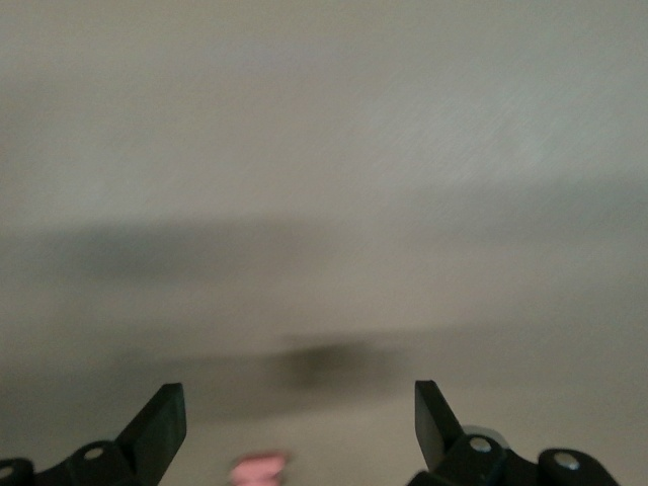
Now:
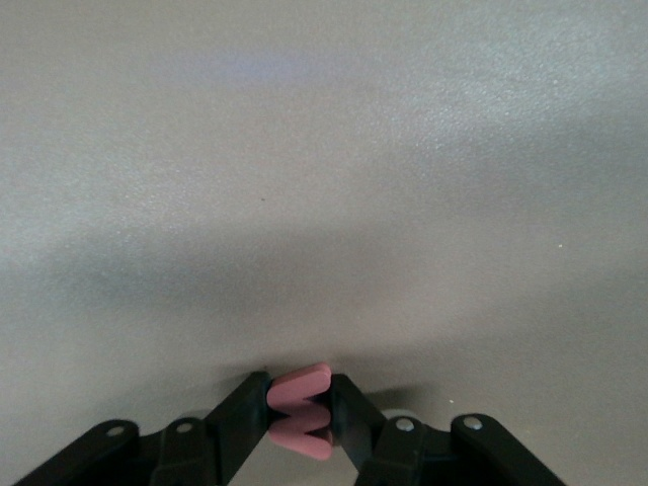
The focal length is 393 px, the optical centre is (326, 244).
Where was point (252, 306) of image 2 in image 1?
[221, 408]
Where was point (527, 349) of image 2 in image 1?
[399, 461]
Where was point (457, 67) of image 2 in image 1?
[380, 279]
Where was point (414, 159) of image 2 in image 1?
[344, 331]
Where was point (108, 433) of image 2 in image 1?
on the gripper
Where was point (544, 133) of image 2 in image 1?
[428, 328]
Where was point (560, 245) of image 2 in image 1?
hidden
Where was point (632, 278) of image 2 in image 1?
[471, 425]
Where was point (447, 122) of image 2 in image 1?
[368, 311]
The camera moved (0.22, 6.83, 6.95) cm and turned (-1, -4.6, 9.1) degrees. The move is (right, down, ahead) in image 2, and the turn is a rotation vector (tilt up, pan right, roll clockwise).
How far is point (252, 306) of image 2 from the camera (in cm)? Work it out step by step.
Match in image 1: (221, 408)
Lens distortion: small
Corrected for the turn = (221, 408) rotated by (1, 4.6, -9.1) degrees = (281, 409)
Disparity in y = 409 − 306 = 103 px
Pixels from centre = 409 − 244 = 165 px
Depth = (focal length × move down − pixels from centre × move ahead) / disparity = (393 × 6.83 − 165 × 6.95) / 103 = (2684.19 − 1146.75) / 103 = 1537.44 / 103 = 14.9 cm
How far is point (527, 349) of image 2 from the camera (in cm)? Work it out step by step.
Match in image 1: (399, 461)
Lens distortion: small
Corrected for the turn = (399, 461) rotated by (1, 4.6, -9.1) degrees = (465, 440)
Disparity in y = 440 − 349 = 91 px
Pixels from centre = 440 − 244 = 196 px
Depth = (focal length × move down − pixels from centre × move ahead) / disparity = (393 × 6.83 − 196 × 6.95) / 91 = (2684.19 − 1362.2) / 91 = 1321.99 / 91 = 14.5 cm
